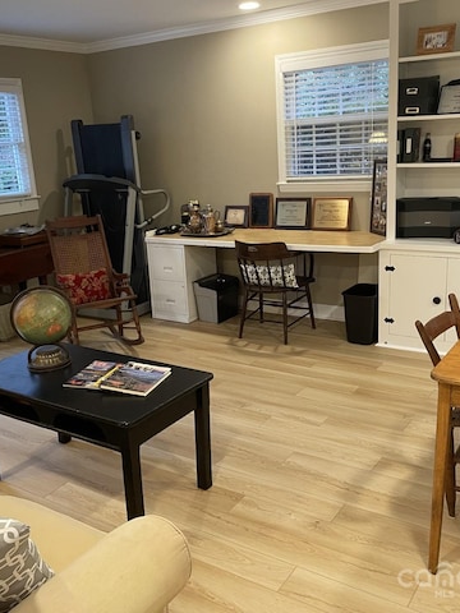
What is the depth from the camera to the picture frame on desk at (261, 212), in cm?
509.8
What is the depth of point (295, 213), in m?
4.95
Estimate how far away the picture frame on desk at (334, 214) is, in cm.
475.0
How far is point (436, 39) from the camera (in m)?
3.82
